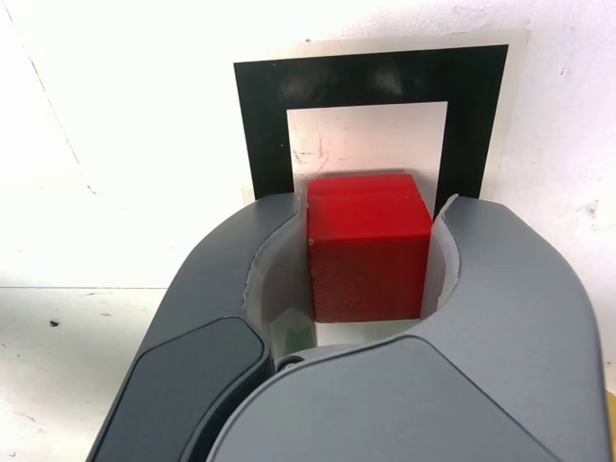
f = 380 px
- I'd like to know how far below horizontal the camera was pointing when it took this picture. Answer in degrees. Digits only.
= 57
